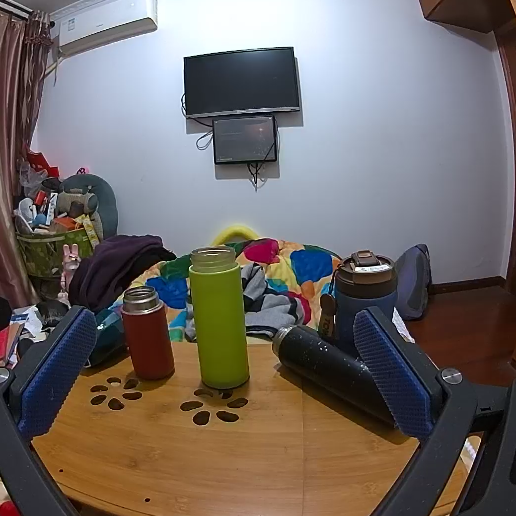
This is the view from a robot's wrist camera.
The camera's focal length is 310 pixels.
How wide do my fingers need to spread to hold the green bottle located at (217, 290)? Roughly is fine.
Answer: Approx. 6 centimetres.
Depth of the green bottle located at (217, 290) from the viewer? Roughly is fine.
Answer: Approx. 34 centimetres.
